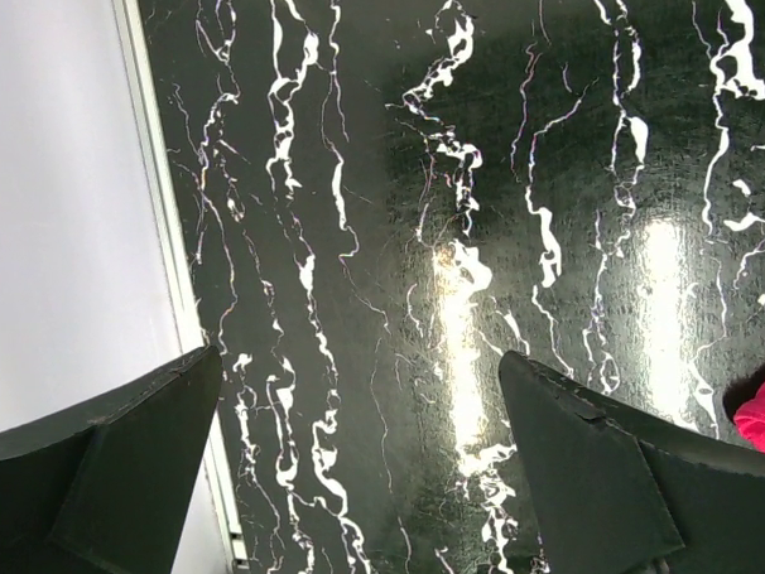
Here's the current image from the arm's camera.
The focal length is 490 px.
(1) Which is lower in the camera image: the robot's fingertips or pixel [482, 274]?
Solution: the robot's fingertips
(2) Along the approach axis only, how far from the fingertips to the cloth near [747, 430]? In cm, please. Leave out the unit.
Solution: 5.3
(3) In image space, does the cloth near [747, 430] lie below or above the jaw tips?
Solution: below
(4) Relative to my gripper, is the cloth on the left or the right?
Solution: right
